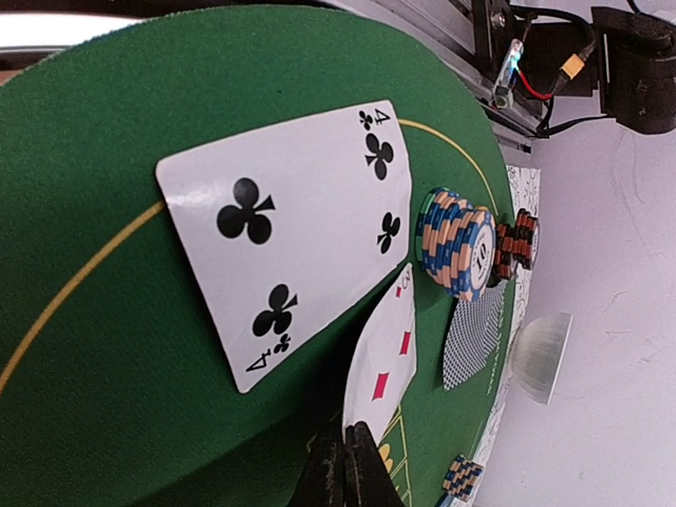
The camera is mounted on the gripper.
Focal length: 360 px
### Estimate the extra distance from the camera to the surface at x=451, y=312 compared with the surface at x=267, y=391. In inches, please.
3.9 in more distance.

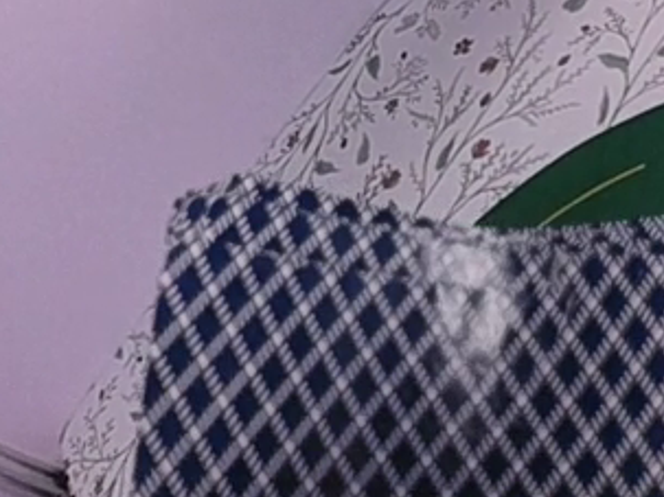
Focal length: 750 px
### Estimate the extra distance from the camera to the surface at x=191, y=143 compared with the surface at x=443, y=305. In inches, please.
22.2 in more distance.

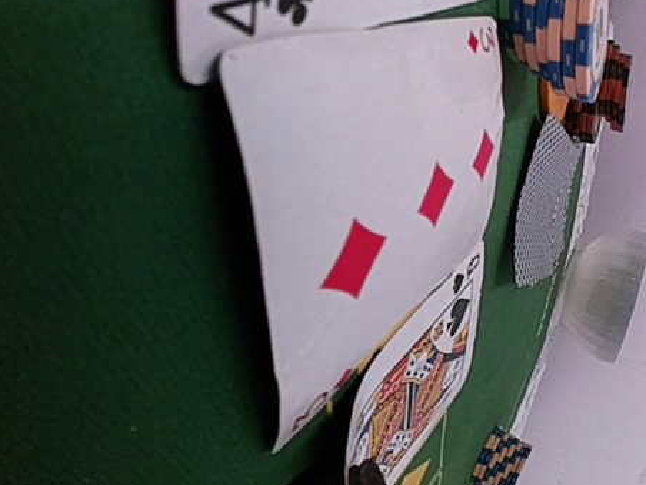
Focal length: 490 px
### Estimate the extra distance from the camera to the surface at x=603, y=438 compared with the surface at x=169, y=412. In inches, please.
17.4 in more distance.

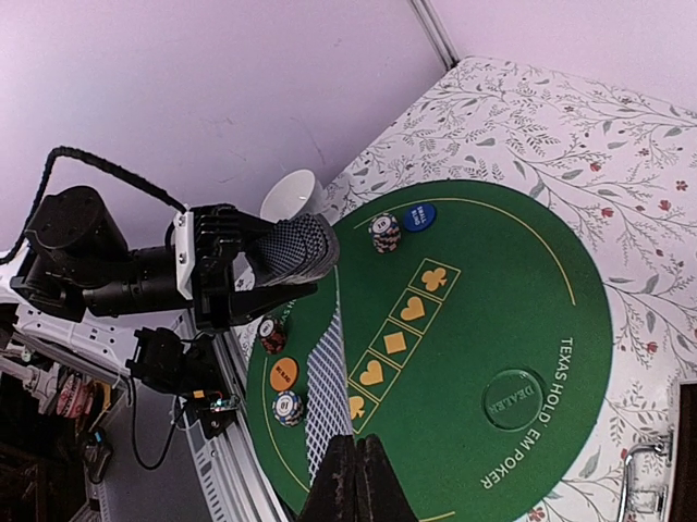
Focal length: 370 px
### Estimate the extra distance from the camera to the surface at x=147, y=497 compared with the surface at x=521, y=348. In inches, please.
6.4 in more distance.

